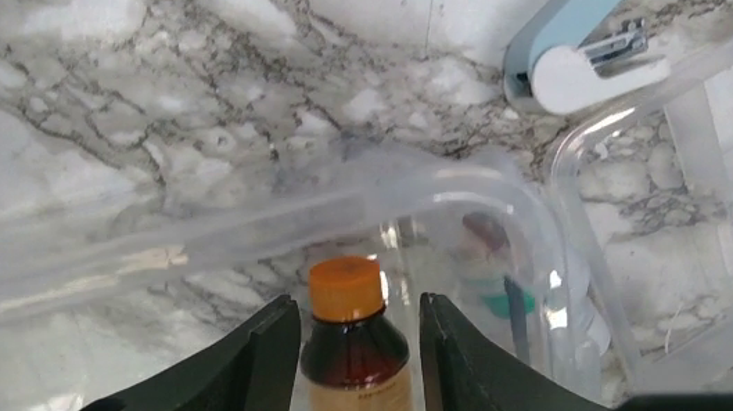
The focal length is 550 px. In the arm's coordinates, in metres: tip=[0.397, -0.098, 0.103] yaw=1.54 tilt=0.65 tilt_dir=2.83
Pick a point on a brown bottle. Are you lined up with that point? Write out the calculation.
Brown bottle: pixel (355, 404)
Going straight down, the gripper lands at: (322, 232)
Error right in the image: about 0.006 m
Error up in the image: about -0.057 m
Image right, in the arm's axes = (cos(yaw), sin(yaw)) = (cos(1.54), sin(1.54)) = (0.031, 1.000)
Image up, in the arm's axes = (-sin(yaw), cos(yaw)) = (-1.000, 0.031)
Move = error right * image right + error up * image up = 0.006 * (0.031, 1.000) + (-0.057) * (-1.000, 0.031) = (0.057, 0.004) m
New position = tip + move = (0.397, -0.098) + (0.057, 0.004) = (0.454, -0.094) m
Length of the move = sqrt(0.057^2 + 0.004^2) = 0.057 m
Lined up (within 0.02 m)? 0.057 >= 0.02, so no
